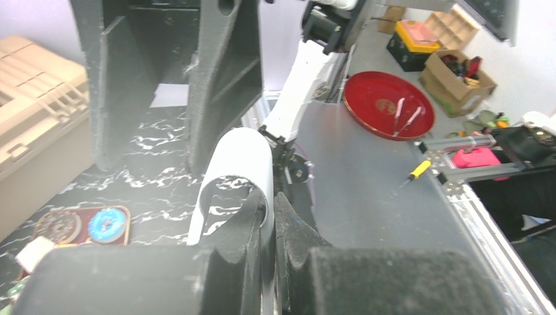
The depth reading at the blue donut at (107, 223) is 55.5 cm.
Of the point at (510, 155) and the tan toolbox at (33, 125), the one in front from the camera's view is the tan toolbox at (33, 125).
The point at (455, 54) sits 217.8 cm from the camera.
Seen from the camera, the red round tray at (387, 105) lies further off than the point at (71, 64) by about 38.7 cm.
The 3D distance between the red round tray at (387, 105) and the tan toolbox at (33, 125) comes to 90.1 cm.
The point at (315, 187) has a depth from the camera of 70.7 cm.
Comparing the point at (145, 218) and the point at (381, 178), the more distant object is the point at (381, 178).
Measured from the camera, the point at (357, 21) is 44.7 cm away.
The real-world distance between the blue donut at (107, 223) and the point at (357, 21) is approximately 58.7 cm.
